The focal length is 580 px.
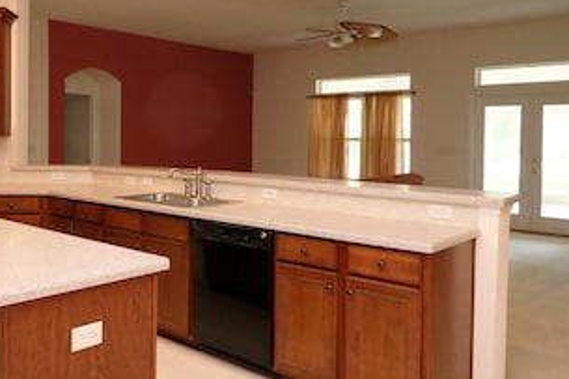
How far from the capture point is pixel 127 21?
7238mm

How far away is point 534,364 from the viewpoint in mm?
3698

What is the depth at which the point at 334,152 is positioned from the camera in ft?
31.0

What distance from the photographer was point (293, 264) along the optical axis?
2.97 metres

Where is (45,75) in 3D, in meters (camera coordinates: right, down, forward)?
(-3.05, -1.45, 6.92)

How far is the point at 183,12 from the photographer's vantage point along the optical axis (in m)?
6.78

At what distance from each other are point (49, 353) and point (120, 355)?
28 centimetres

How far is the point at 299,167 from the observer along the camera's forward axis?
32.8ft

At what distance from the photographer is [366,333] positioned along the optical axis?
2.79 metres

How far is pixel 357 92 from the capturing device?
30.3ft

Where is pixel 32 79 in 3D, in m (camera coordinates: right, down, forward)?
(-3.18, -1.39, 6.83)

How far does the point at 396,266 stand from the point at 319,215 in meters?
0.72

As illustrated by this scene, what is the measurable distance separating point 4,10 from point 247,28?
4.00 meters

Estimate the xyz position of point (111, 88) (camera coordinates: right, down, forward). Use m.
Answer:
(-2.52, -1.46, 8.04)

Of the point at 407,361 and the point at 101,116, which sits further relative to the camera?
the point at 101,116

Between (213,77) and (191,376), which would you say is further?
(213,77)

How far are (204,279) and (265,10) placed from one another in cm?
436

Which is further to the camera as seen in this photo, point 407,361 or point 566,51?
point 566,51

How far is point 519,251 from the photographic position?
7.00 metres

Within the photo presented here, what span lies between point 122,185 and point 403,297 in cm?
266

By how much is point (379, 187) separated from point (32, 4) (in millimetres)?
4969

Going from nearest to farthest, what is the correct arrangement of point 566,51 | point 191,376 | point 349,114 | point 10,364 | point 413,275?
point 10,364 < point 413,275 < point 191,376 < point 566,51 < point 349,114

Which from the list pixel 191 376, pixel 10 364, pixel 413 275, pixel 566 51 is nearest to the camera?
pixel 10 364
